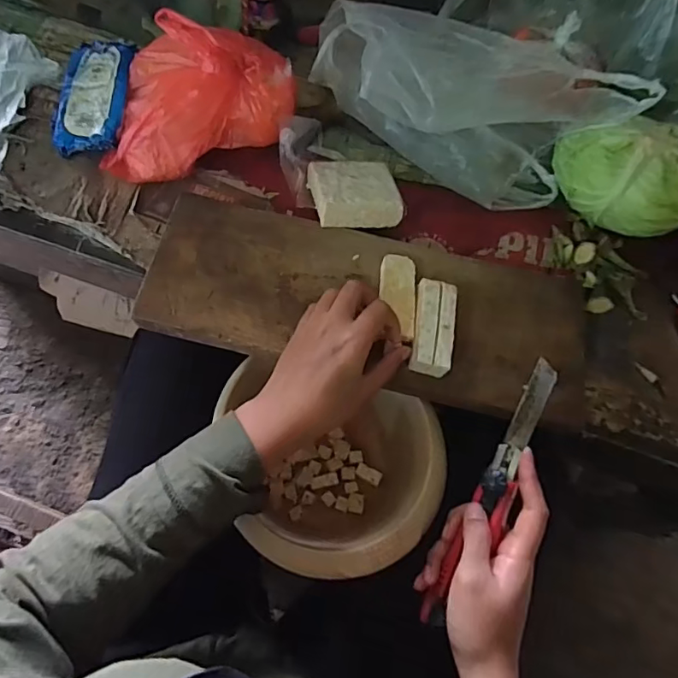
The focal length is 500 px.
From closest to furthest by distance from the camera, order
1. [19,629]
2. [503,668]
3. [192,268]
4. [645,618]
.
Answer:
[19,629] → [503,668] → [192,268] → [645,618]

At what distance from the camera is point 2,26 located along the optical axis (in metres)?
0.575

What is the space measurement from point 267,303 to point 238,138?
196 millimetres

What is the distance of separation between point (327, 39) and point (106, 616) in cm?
58.3

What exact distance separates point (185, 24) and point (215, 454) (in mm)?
414

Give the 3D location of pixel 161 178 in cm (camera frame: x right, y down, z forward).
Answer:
(-20.0, -18.1, 52.5)

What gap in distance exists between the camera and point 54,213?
1.638 ft

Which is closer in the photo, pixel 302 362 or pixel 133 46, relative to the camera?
pixel 302 362

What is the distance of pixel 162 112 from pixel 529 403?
1.451ft

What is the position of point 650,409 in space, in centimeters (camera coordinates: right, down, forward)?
(29.2, 6.3, 53.1)

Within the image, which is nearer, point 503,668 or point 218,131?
point 503,668

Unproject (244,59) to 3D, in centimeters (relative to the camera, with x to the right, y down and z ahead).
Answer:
(-9.6, -28.3, 47.3)

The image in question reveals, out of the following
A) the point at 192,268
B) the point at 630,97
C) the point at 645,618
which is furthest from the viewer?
the point at 645,618

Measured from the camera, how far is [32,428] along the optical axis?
3.443 feet

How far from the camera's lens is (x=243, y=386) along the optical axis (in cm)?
49.4

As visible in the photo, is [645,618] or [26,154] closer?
[26,154]

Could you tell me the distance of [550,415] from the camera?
494 mm

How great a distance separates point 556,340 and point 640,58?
0.321m

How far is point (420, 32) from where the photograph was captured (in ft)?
1.671

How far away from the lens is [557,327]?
50.7 centimetres

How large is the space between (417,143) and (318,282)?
0.214 m

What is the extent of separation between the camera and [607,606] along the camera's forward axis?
1.095m

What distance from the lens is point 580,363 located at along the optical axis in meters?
0.502
